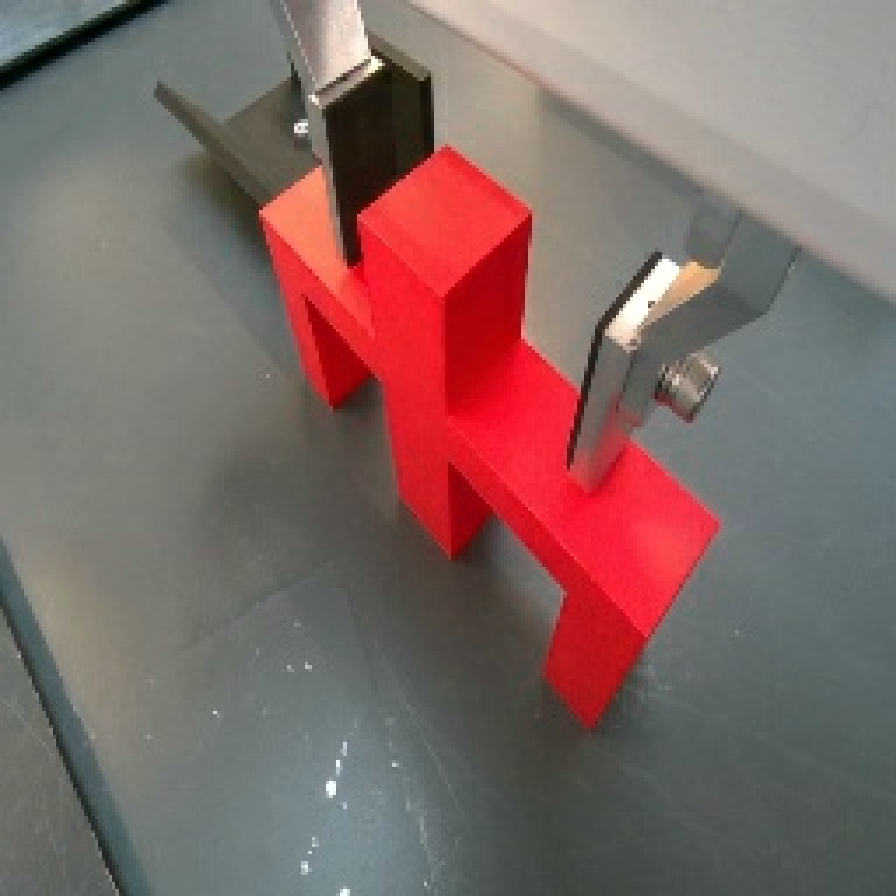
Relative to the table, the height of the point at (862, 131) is 150 mm.
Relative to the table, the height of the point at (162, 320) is 0 mm.
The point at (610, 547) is 66 mm above the table.
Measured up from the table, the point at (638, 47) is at 148 mm.
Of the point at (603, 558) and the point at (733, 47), the point at (733, 47) is higher.
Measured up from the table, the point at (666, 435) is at 0 mm.
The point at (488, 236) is 99 mm above the table.
